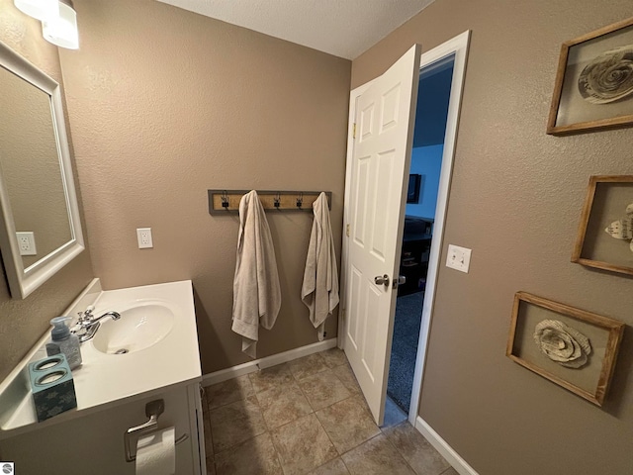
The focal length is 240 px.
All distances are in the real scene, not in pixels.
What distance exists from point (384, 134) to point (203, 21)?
3.75ft

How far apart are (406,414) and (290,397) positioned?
759 mm

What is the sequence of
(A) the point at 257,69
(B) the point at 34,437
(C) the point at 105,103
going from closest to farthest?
1. (B) the point at 34,437
2. (C) the point at 105,103
3. (A) the point at 257,69

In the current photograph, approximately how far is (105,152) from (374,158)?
1.41 metres

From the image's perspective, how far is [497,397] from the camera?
1.05 meters

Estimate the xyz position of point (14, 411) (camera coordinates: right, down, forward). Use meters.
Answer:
(-0.79, 0.45, 0.64)

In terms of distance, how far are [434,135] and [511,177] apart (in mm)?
2989

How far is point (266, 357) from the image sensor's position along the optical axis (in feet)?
6.24

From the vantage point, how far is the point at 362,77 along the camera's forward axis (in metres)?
1.65

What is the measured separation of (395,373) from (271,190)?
66.2 inches

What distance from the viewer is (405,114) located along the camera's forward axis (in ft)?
3.54

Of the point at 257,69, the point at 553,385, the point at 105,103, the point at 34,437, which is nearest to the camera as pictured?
the point at 34,437

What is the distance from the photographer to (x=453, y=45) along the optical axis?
1.09 meters

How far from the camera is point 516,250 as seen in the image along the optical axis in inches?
37.8

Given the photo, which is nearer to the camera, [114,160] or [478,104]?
[478,104]

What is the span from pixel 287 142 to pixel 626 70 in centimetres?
142

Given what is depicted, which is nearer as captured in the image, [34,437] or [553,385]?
[34,437]

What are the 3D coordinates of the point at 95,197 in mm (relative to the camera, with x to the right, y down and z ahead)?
(-1131, -205, 1251)

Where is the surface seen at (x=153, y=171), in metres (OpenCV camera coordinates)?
(-0.89, -0.36, 1.33)

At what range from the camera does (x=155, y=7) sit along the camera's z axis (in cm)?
121

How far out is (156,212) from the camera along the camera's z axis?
138 centimetres

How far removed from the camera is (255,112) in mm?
1502
